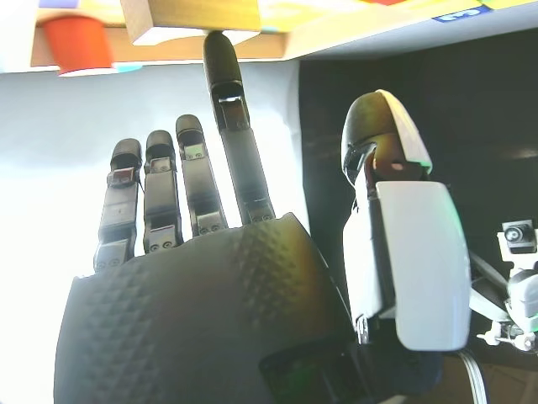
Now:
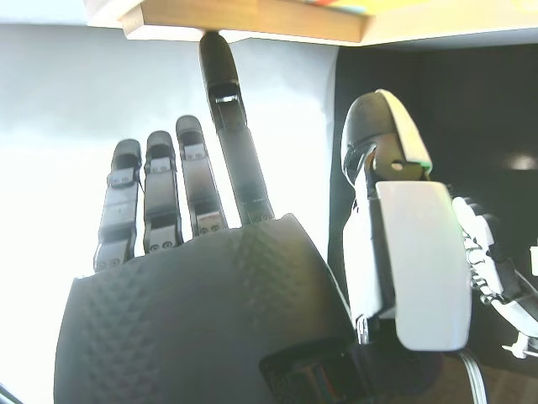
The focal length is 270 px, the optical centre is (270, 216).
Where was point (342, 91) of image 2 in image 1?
[308, 102]
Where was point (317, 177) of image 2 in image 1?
[289, 185]
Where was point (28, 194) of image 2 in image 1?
out of view
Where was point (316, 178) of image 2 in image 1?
[288, 187]
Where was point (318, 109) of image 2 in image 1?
[280, 122]
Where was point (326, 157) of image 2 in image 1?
[296, 166]
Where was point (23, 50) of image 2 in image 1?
out of view
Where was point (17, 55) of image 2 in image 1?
out of view
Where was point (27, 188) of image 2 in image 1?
out of view
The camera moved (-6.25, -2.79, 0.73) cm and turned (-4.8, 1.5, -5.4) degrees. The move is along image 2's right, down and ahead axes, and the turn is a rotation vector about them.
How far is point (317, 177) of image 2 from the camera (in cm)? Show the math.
Match in image 1: (289, 185)
Lens distortion: small
With the camera's turn undone = (289, 185) rotated by (4.8, -1.5, 5.4) degrees = (286, 164)
Disparity in x = 286 - 317 = -31 px
Pixels from centre = 286 - 270 = 16 px
Depth = (focal length * move right - pixels from centre * move ahead) / disparity = (270 * (-6.25) - 16 * 0.73) / (-31) = (-1687.5 - 11.68) / (-31) = -1699.18 / (-31) = 54.8 cm
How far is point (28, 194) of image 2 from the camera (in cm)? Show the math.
Match in image 1: out of view, so can't triangulate
Depth by eye ≈ 31.0 cm
